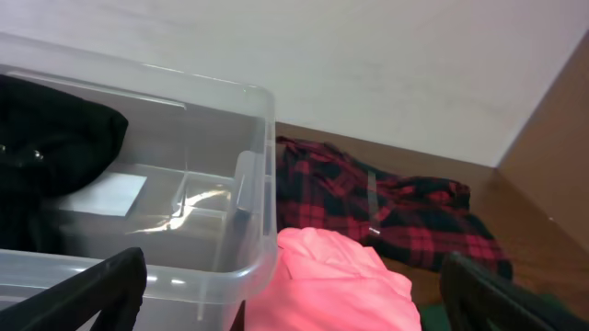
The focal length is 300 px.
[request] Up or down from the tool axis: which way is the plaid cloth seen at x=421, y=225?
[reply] In the gripper frame, the vertical direction toward the plaid cloth seen at x=421, y=225 is down.
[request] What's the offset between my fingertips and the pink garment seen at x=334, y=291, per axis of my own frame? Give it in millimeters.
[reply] 35 millimetres to the right, 127 millimetres down and 109 millimetres forward in the hand's frame.
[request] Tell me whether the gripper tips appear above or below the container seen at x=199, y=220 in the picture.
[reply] In the picture, the gripper tips are below the container seen at x=199, y=220.
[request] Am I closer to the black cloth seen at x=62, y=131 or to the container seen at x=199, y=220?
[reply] The container.
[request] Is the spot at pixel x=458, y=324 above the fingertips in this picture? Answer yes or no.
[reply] No.
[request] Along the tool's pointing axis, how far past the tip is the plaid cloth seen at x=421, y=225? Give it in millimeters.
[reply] 225 millimetres in the pointing direction.
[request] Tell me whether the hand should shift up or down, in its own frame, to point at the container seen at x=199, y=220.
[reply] For pointing at the container seen at x=199, y=220, the required vertical shift in the end effector's frame is down.
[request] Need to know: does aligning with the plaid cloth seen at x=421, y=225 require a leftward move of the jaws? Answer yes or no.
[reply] no
